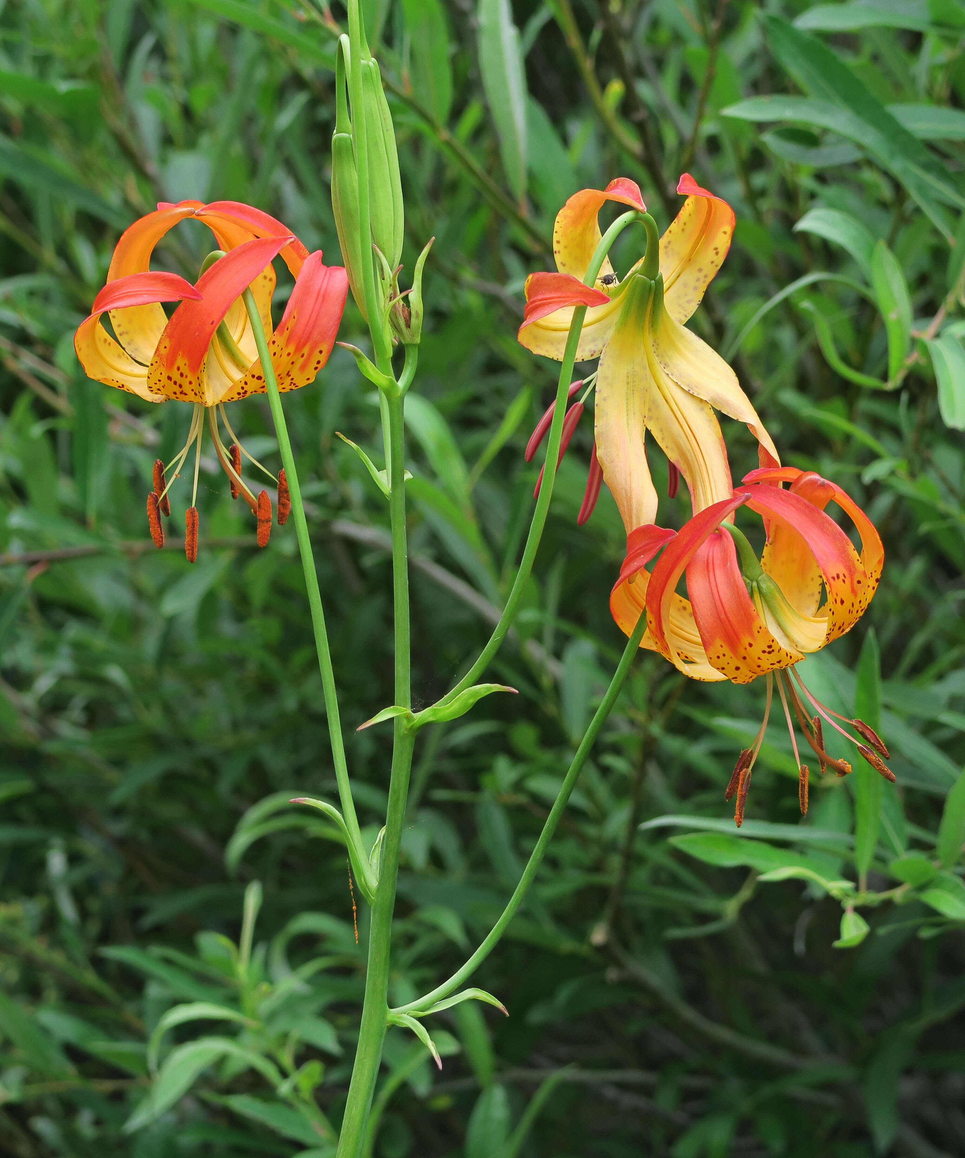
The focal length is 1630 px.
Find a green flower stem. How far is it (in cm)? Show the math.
Location: (307, 582)
Edges: (247, 289), (372, 882)
Apparent span = sqrt((372 - 247)**2 + (882 - 289)**2) = 606 px
Actual span ~ 16.5 cm
Depth = focal length * actual span / apparent span = 1630 * 16.5 / 606 = 44.4 cm
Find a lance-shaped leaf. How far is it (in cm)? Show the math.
Location: (454, 705)
Edges: (373, 723), (515, 688)
Apparent span = sqrt((515 - 373)**2 + (723 - 688)**2) = 146 px
Actual span ~ 3.9 cm
Depth = focal length * actual span / apparent span = 1630 * 3.9 / 146 = 43.5 cm
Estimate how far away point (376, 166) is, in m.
0.443
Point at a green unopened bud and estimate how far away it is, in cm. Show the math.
Location: (382, 166)
Edges: (371, 62), (394, 268)
Apparent span = sqrt((394 - 371)**2 + (268 - 62)**2) = 207 px
Actual span ~ 5.7 cm
Depth = focal length * actual span / apparent span = 1630 * 5.7 / 207 = 44.9 cm
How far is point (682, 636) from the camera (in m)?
0.448
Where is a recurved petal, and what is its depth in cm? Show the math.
Location: (205, 321)
Edges: (160, 393), (257, 239)
Apparent span = sqrt((257 - 160)**2 + (393 - 239)**2) = 182 px
Actual span ~ 4.9 cm
Depth = focal length * actual span / apparent span = 1630 * 4.9 / 182 = 43.9 cm
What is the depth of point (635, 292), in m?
0.454
